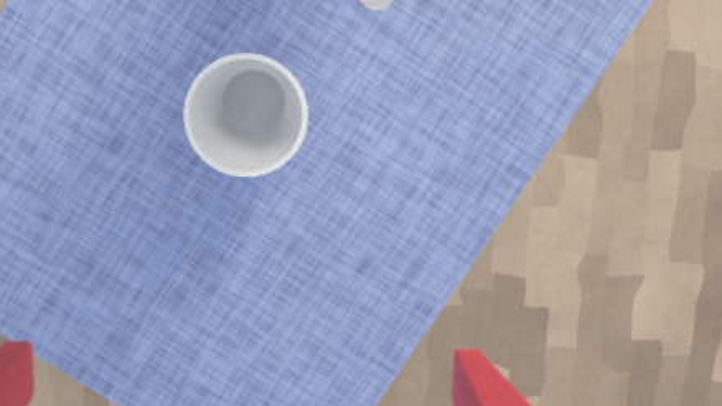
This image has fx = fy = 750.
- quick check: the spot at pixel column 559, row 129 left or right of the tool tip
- Right
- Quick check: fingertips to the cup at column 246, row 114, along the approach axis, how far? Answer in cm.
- 36.9 cm
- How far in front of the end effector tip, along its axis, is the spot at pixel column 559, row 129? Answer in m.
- 0.376 m
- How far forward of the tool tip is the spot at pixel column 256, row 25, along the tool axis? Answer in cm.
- 37.7 cm
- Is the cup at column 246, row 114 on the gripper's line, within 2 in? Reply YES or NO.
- YES
